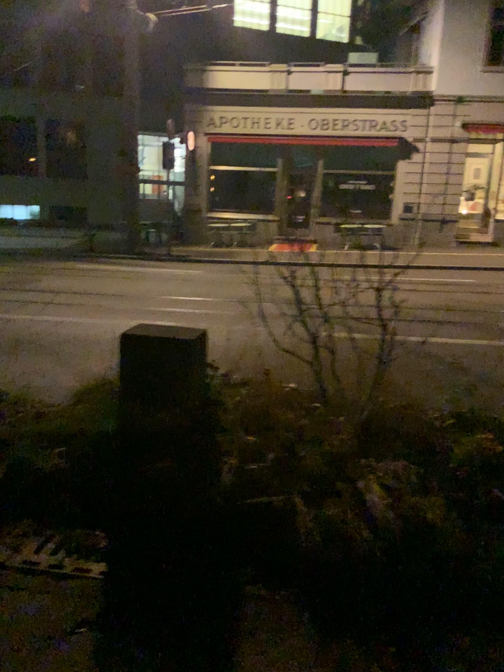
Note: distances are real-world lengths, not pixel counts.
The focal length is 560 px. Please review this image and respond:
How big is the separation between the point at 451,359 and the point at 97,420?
193cm

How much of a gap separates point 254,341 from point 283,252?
1.83 feet

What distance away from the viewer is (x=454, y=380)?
2973 mm

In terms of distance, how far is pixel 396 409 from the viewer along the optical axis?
2.98 metres

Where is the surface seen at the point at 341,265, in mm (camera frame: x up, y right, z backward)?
(303, 431, -2656)

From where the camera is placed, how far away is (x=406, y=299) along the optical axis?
315 cm

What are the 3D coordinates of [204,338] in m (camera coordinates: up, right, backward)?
(-0.05, -0.25, -3.01)

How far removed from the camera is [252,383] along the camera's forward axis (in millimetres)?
3156

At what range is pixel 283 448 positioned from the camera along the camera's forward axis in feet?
9.11

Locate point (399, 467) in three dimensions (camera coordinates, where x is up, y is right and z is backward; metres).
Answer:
(-0.64, 0.69, -2.57)

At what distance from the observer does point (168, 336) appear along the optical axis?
295 cm

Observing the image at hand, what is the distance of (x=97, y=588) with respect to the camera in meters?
2.12

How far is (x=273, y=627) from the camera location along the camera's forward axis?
198cm

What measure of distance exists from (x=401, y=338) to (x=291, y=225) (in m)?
0.85

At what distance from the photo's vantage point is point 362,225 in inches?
118
